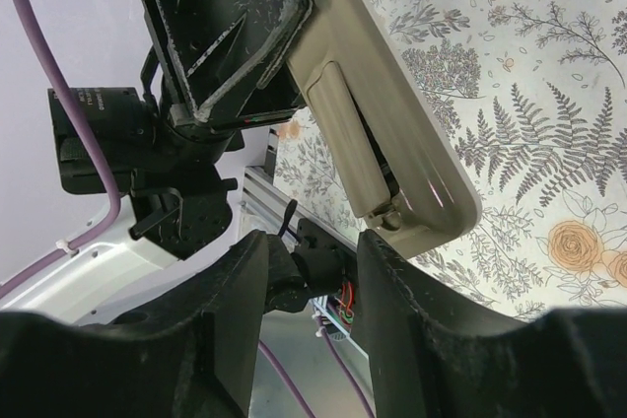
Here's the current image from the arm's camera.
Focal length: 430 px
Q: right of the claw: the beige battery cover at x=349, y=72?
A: Yes
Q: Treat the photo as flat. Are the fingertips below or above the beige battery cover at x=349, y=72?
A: Below
